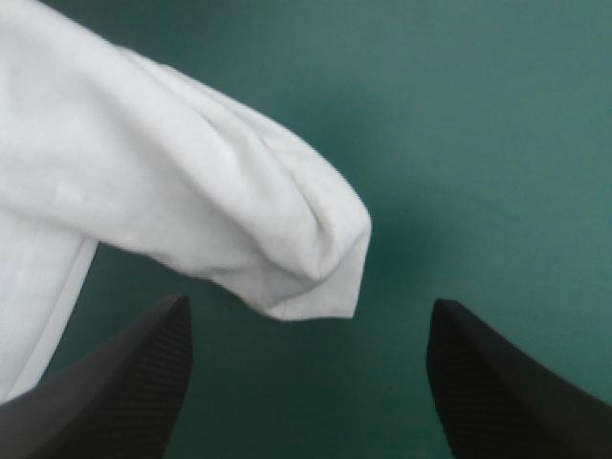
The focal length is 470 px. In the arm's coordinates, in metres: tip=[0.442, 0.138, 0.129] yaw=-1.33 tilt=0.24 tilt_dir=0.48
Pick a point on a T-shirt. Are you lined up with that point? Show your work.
T-shirt: pixel (288, 240)
Spot straight below the gripper: (314, 291)
Gap right in the image ≈ -0.008 m
Gap up in the image ≈ 0.019 m
Image right, in the arm's axes = (cos(yaw), sin(yaw)) = (cos(-1.33), sin(-1.33)) = (0.238, -0.971)
Image up, in the arm's axes = (-sin(yaw), cos(yaw)) = (0.971, 0.238)
Move = gap right × image right + gap up × image up = -0.008 × (0.238, -0.971) + 0.019 × (0.971, 0.238) = (0.017, 0.012) m
Goal = tip + move = (0.442, 0.138) + (0.017, 0.012) = (0.459, 0.150) m
Distance to move = √(0.017² + 0.012²) = 0.021 m
Lined up (within 0.02 m)? 0.021 ≥ 0.02, so no
